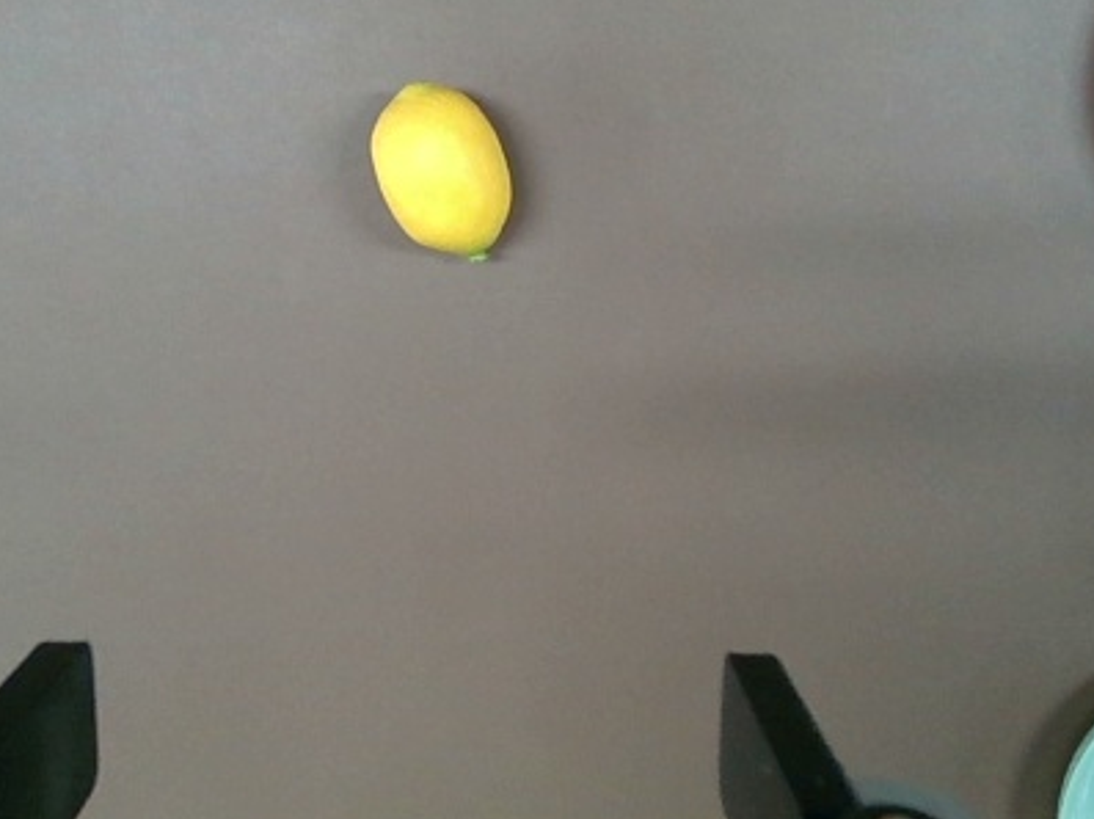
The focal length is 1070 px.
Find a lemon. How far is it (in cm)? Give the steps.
Position in the image: (442, 166)
Endpoints: (421, 243), (462, 91)
Apparent size = √((462 - 421)² + (243 - 91)²) = 157 px
True size ≈ 7.6 cm
Depth = focal length · true size / apparent size = 1070 · 7.6 / 157 = 51.8 cm
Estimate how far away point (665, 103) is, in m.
0.554
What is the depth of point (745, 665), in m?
0.144
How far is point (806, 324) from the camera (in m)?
0.567
